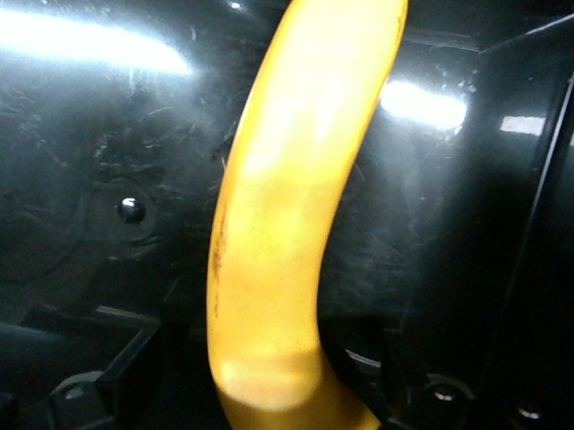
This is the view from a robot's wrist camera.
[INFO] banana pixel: column 294, row 223
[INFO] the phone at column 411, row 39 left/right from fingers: Not visible
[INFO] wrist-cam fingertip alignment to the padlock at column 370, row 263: No padlock in view
